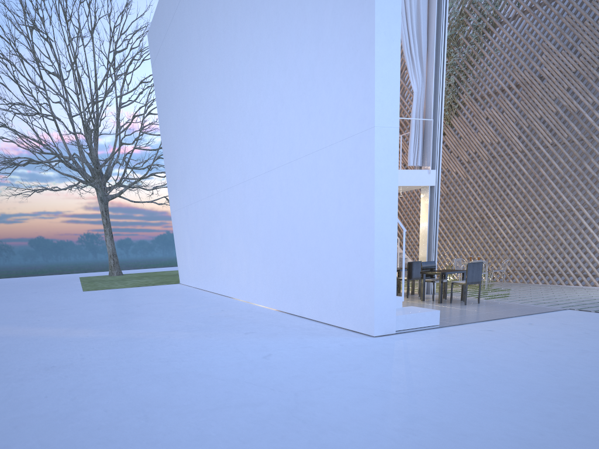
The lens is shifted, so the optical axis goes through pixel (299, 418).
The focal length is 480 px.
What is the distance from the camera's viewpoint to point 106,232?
14.6 m

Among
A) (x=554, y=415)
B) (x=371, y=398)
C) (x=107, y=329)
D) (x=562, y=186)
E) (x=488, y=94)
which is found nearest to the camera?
(x=554, y=415)

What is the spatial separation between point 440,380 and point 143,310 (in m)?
4.63

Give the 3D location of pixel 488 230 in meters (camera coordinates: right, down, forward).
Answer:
(2.76, -2.75, 7.03)

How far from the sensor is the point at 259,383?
8.50 feet

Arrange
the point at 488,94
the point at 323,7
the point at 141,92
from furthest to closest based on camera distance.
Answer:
the point at 141,92 > the point at 488,94 > the point at 323,7

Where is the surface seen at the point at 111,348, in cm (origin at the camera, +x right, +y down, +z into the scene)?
(-146, -54, 375)

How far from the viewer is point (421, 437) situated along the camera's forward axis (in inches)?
70.4

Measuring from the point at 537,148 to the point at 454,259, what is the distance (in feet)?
5.36

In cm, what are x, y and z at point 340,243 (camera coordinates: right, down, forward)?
(33, -138, 382)

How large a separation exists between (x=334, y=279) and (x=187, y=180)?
5.30 m

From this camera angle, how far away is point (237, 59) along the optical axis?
200 inches

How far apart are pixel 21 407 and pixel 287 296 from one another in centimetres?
313

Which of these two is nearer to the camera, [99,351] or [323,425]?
[323,425]

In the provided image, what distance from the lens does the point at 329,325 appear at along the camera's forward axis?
4254mm

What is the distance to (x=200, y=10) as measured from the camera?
5.83 metres

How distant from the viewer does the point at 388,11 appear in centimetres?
297

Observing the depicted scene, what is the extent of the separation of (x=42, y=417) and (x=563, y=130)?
6.68m

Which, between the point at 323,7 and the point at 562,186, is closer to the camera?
the point at 323,7

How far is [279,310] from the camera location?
17.5 ft

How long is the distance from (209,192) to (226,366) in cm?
496

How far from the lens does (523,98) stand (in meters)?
6.18

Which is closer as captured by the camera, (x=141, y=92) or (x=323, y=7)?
(x=323, y=7)
